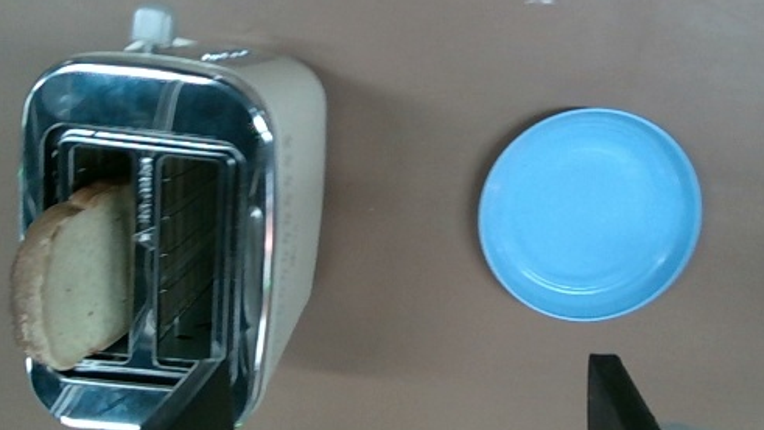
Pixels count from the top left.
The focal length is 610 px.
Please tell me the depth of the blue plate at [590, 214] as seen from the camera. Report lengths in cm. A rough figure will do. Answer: about 55 centimetres
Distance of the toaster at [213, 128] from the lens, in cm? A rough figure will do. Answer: about 35 centimetres
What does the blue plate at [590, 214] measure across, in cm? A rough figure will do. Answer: about 20 centimetres
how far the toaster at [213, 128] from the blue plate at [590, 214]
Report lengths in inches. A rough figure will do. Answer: about 14 inches
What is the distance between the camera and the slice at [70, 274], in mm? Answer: about 343 millimetres
